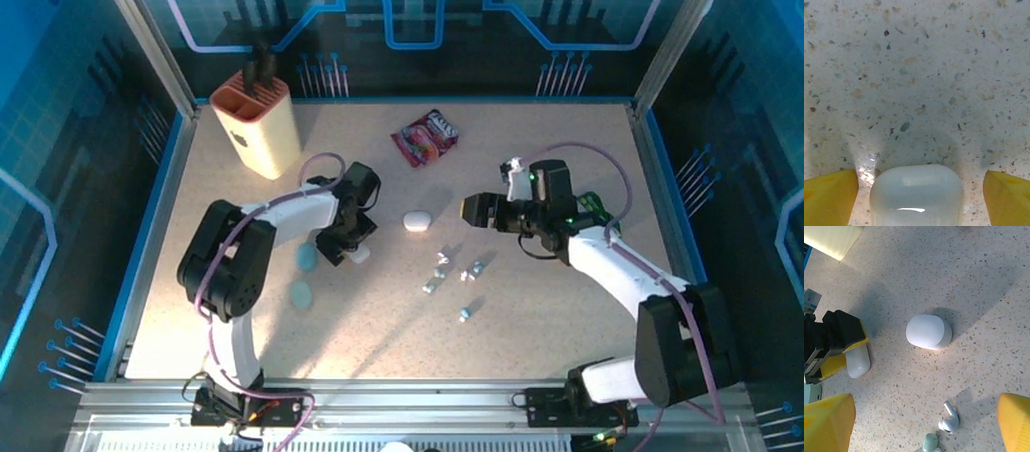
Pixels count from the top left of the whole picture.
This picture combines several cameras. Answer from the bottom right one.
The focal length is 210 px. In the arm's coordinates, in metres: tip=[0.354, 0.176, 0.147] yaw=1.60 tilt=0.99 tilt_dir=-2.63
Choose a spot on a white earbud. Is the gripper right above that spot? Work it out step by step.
White earbud: at (948, 421)
Going straight down, the gripper lands at: (1009, 405)
Error right in the image ≈ -0.061 m
Error up in the image ≈ -0.014 m
Image right, in the arm's axes = (cos(yaw), sin(yaw)) = (cos(1.60), sin(1.60)) = (-0.029, 1.000)
Image up, in the arm's axes = (-sin(yaw), cos(yaw)) = (-1.000, -0.029)
Move = error right × image right + error up × image up = -0.061 × (-0.029, 1.000) + (-0.014) × (-1.000, -0.029) = (0.016, -0.061) m
Target = tip + move = (0.354, 0.176) + (0.016, -0.061) = (0.370, 0.115) m
Length of the move = √(0.016² + (-0.061)²) = 0.063 m
Lined up (within 0.02 m)? 0.063 ≥ 0.02, so no
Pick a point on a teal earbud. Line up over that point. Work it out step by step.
Teal earbud: at (930, 442)
Going straight down, the gripper lands at: (1009, 405)
Error right in the image ≈ -0.087 m
Error up in the image ≈ -0.035 m
Image right, in the arm's axes = (cos(yaw), sin(yaw)) = (cos(1.60), sin(1.60)) = (-0.029, 1.000)
Image up, in the arm's axes = (-sin(yaw), cos(yaw)) = (-1.000, -0.029)
Move = error right × image right + error up × image up = -0.087 × (-0.029, 1.000) + (-0.035) × (-1.000, -0.029) = (0.038, -0.086) m
Target = tip + move = (0.354, 0.176) + (0.038, -0.086) = (0.392, 0.090) m
Length of the move = √(0.038² + (-0.086)²) = 0.094 m
Lined up before the move (within 0.02 m)? 0.094 ≥ 0.02, so no
